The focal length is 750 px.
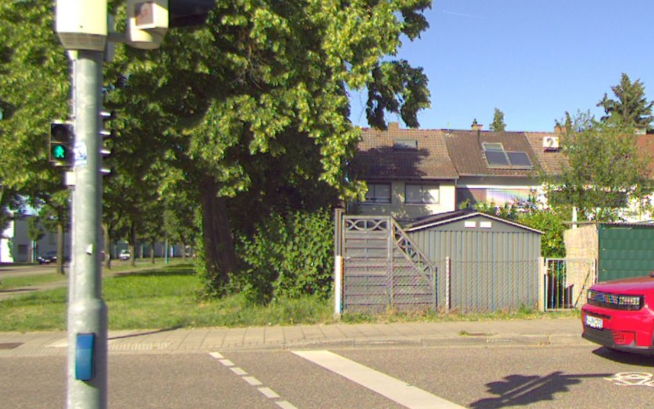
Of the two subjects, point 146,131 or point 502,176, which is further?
point 502,176

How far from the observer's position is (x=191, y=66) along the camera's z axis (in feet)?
50.0

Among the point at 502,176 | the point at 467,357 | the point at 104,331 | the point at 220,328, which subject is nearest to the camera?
the point at 104,331

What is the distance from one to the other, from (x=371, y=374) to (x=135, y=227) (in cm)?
6695

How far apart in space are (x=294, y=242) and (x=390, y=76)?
15.8 feet

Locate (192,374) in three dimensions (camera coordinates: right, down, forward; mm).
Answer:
(-1356, 1693, 7962)

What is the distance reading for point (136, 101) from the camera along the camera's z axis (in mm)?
13787

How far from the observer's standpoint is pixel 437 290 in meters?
13.8

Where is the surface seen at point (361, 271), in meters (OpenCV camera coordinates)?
(0.65, 1.16, 13.70)

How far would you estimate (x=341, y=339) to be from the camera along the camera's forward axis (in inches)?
413

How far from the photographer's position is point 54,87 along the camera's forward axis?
540 inches

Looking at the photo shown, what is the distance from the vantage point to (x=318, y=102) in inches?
530

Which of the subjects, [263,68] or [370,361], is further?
[263,68]

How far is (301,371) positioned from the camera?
819 cm

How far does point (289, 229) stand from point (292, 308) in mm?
1748

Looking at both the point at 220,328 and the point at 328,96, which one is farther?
the point at 328,96

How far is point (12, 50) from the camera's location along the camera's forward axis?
14725mm

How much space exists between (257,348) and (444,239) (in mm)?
5229

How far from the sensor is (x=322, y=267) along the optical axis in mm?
14707

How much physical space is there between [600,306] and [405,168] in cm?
2699

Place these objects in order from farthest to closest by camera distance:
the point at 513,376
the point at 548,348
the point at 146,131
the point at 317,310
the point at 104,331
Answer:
the point at 146,131 > the point at 317,310 > the point at 548,348 > the point at 513,376 > the point at 104,331

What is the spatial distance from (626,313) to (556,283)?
8068 millimetres

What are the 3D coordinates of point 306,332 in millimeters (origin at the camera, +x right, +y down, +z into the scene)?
(-271, 1762, 10858)
